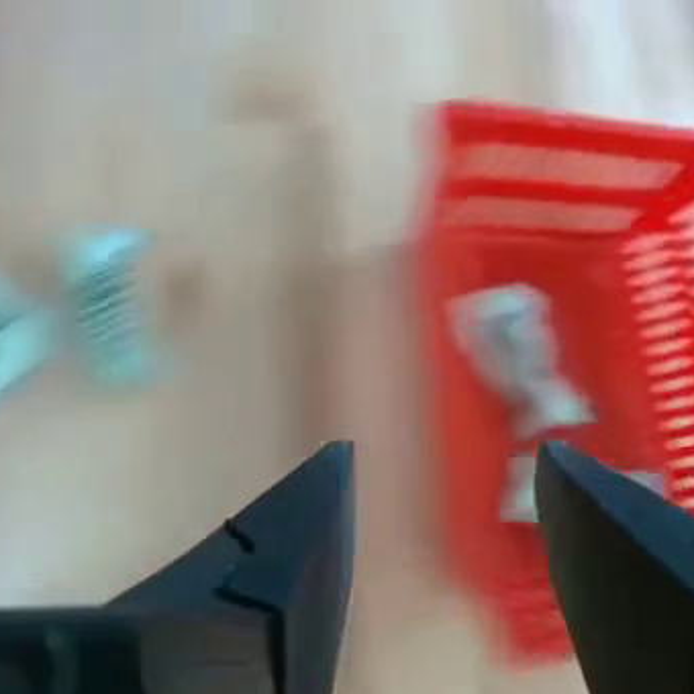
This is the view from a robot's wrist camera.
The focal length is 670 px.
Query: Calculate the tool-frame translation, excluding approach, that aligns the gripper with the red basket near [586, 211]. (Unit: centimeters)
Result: Right: 5.9 cm, up: 2.3 cm.
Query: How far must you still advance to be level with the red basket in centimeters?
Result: Around 15.2 cm.
